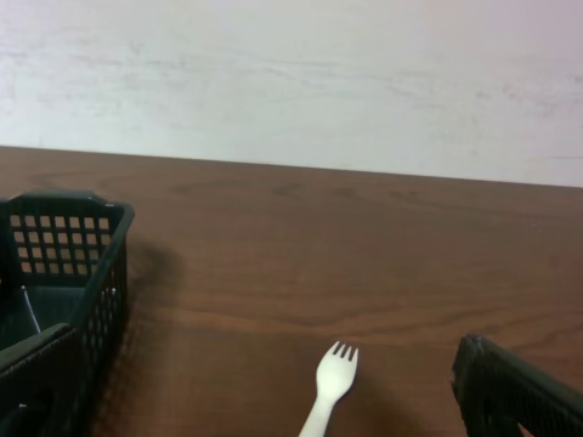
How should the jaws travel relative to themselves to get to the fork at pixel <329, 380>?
right by 1.8 inches / down by 6.0 inches / forward by 5.4 inches

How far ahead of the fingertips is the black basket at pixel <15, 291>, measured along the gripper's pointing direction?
8.2 inches

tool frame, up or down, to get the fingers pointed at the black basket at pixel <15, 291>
down

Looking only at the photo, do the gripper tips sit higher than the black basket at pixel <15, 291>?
no

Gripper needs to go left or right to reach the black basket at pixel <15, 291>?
left

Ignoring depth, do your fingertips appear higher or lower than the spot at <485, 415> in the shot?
higher

